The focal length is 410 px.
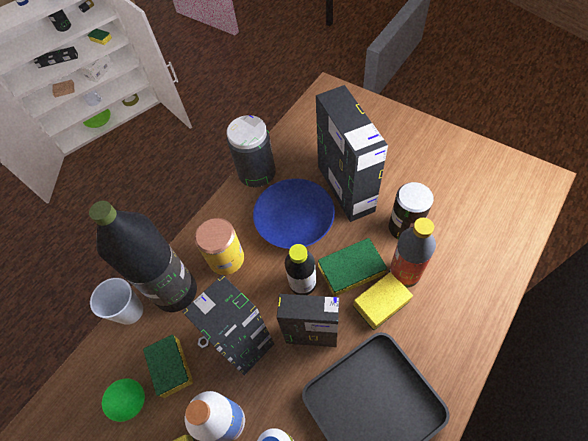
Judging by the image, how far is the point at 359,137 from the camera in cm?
69.7

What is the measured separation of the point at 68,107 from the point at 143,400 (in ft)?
6.480

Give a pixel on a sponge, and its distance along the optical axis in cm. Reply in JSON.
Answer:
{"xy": [167, 366], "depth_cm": 71.1}

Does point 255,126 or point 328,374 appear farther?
point 255,126

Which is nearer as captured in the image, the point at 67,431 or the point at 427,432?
the point at 427,432

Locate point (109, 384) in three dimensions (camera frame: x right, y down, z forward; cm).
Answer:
(-33.1, 29.4, 73.8)

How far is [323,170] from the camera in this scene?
36.03 inches

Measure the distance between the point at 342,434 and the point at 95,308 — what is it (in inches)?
18.87

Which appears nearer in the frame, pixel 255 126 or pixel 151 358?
pixel 151 358

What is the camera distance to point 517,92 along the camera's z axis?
2.196m

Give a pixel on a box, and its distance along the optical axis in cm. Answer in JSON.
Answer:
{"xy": [309, 319], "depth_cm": 60.5}

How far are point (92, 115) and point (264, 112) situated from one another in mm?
899

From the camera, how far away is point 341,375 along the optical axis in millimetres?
714

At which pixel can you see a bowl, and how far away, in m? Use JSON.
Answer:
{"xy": [293, 213], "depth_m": 0.883}

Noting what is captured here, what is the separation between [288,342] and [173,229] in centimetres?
132.1

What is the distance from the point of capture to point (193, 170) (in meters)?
2.096

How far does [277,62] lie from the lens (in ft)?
8.053

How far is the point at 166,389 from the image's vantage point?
2.272ft

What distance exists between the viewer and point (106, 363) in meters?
0.757

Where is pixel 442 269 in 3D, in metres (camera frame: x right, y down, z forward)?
(0.290, 0.095, 0.800)

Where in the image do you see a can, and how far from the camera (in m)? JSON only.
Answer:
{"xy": [220, 245], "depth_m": 0.737}
